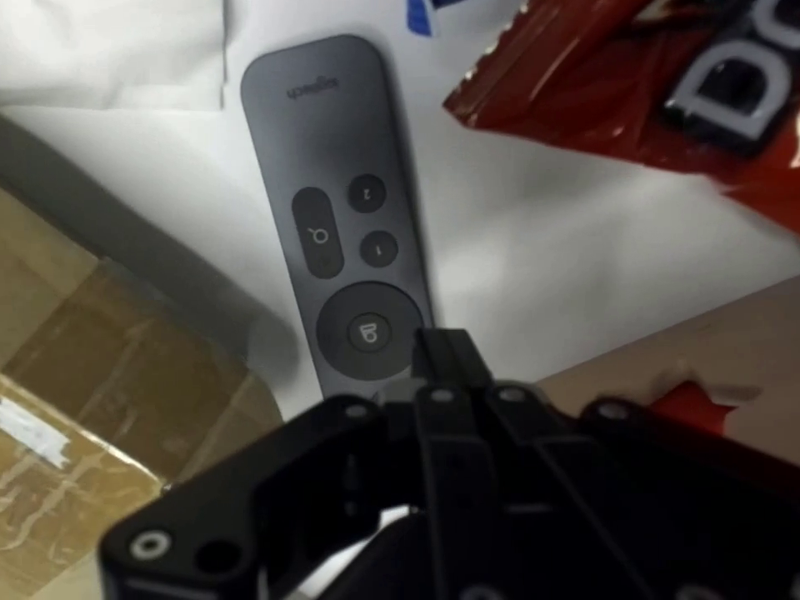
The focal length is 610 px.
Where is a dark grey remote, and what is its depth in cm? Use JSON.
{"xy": [314, 84], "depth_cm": 19.2}
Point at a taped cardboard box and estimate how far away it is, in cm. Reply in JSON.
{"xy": [11, 397], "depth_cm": 15.3}
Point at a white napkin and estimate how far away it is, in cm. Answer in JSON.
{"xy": [52, 52], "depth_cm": 18.8}
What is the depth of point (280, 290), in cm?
22.3
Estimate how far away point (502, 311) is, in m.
0.223
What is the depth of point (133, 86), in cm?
19.6
